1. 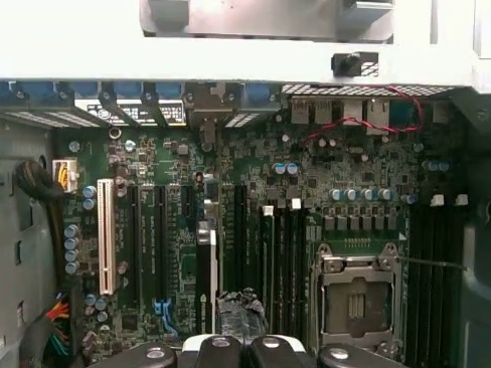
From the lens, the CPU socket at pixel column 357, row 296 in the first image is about 32.6 cm away.
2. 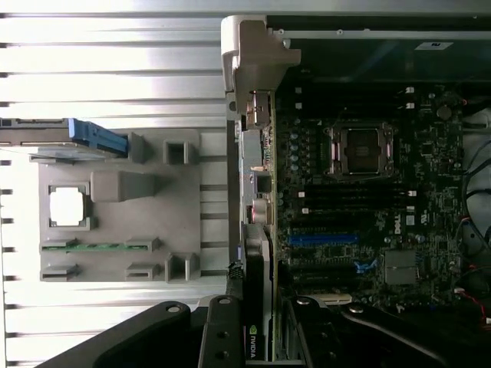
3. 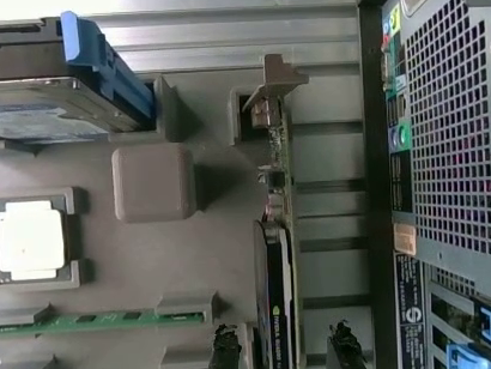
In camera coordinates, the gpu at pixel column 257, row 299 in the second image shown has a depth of 13.3 cm.
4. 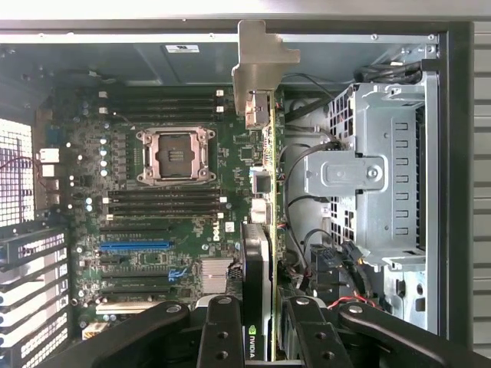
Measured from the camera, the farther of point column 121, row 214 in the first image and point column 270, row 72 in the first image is point column 121, row 214 in the first image.
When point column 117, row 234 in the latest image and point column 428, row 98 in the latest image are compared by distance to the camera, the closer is point column 428, row 98 in the latest image.
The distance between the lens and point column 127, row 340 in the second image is 8.1 cm.
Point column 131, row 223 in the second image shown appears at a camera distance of 41.5 cm.
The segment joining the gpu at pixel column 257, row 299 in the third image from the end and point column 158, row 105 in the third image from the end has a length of 35.1 cm.
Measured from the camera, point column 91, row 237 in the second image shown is 41.2 cm away.
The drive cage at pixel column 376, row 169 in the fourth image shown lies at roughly 32.5 cm from the camera.
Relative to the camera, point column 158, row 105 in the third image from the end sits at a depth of 41.7 cm.
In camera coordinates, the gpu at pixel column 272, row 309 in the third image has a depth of 23.9 cm.
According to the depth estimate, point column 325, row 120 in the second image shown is 40.3 cm from the camera.
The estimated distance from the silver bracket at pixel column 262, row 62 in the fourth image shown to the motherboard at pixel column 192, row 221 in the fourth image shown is 30.0 cm.
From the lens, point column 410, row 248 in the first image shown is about 33.1 cm away.
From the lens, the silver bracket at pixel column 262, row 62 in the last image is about 12.5 cm away.
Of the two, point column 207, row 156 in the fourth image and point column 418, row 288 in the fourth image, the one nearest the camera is point column 418, row 288 in the fourth image.
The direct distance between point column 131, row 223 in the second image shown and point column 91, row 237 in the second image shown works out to 5.8 cm.
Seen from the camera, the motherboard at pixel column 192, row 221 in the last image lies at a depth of 39.9 cm.
